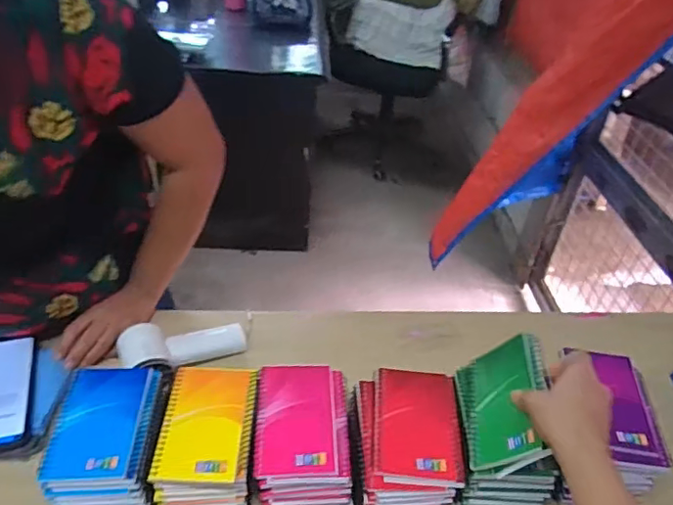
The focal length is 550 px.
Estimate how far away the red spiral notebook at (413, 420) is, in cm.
61.1
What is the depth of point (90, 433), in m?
0.59
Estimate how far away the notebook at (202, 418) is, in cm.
59.2
